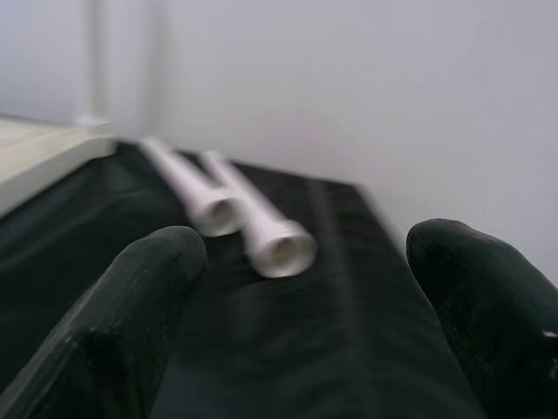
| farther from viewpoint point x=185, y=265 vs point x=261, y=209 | Point x=261, y=209. |
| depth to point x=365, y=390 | 20 cm. |
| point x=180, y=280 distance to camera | 8 cm. |
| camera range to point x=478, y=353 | 7 cm. |
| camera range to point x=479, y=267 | 7 cm. |
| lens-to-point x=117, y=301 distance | 6 cm. |
